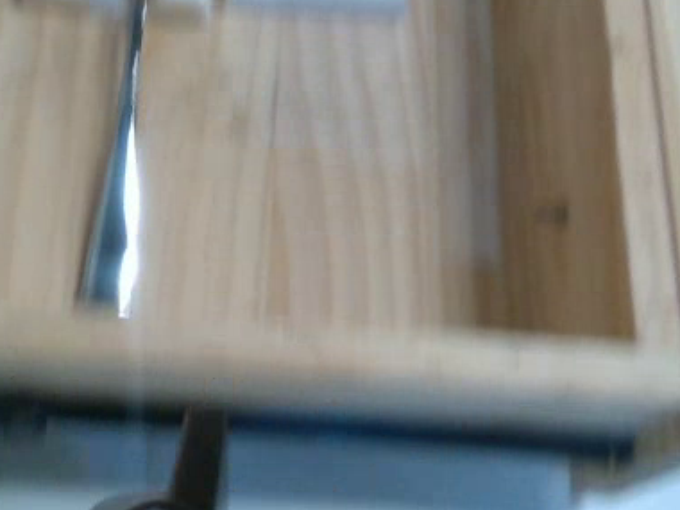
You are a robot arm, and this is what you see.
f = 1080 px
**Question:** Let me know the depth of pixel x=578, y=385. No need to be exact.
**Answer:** ~317 mm

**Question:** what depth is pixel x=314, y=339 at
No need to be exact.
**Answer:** ~301 mm

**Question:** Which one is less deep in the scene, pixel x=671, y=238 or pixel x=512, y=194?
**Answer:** pixel x=671, y=238

